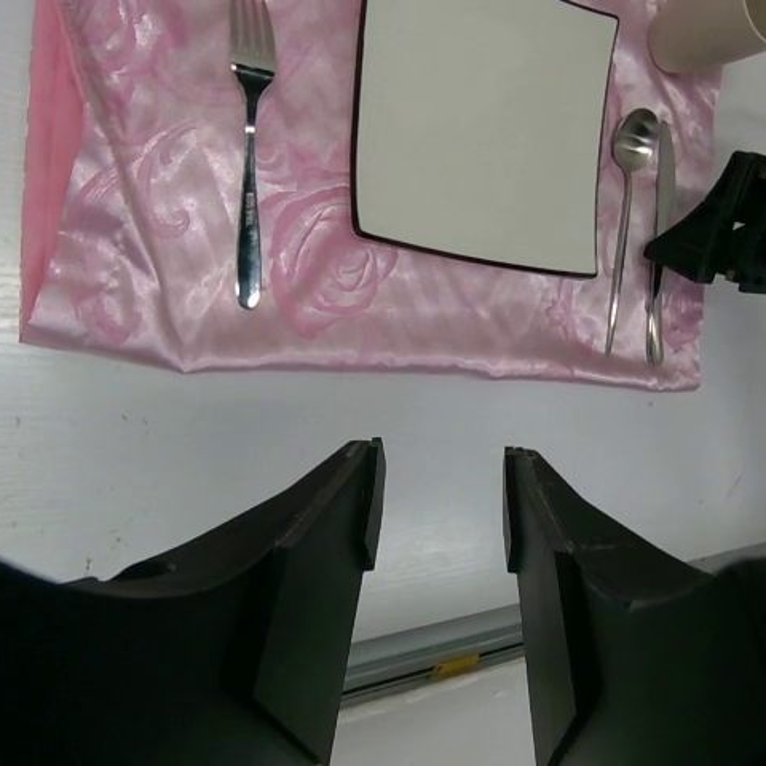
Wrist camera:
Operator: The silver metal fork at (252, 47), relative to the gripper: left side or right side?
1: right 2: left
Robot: 2: left
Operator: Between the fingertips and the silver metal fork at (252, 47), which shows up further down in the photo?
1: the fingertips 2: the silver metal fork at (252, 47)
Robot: 1: the fingertips
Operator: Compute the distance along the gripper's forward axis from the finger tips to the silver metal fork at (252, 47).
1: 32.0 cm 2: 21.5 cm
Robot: 1: 32.0 cm
